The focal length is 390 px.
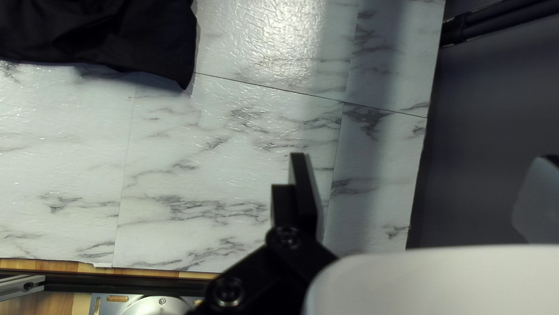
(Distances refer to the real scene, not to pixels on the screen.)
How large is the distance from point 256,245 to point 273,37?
304 millimetres

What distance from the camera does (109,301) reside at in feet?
1.687

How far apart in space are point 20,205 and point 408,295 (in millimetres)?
526

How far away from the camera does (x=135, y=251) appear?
518mm

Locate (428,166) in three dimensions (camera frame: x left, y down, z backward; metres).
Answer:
(-0.252, 0.016, -0.682)

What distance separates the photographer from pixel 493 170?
1.890 ft

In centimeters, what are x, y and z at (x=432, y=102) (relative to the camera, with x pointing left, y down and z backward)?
(-25.7, -9.3, -67.9)

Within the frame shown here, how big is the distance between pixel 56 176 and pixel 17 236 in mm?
88

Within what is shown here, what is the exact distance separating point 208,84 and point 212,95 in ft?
0.051

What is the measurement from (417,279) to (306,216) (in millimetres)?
41

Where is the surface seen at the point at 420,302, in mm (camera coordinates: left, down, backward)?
(-25, 26, -71)

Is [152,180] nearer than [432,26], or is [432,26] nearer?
[152,180]

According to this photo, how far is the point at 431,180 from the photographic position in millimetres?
679

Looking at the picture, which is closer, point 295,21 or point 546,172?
point 546,172

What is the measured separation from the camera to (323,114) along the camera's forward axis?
1.969 feet

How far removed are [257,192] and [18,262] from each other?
32.4cm

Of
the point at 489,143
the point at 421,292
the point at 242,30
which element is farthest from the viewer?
the point at 489,143

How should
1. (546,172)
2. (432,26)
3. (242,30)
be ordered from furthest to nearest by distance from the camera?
(432,26) → (242,30) → (546,172)

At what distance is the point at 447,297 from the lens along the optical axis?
7.2 centimetres

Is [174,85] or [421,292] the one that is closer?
[421,292]

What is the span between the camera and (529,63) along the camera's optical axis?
1.783 feet

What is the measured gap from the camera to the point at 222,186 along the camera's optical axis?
1.815ft

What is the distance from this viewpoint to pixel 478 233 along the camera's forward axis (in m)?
0.585
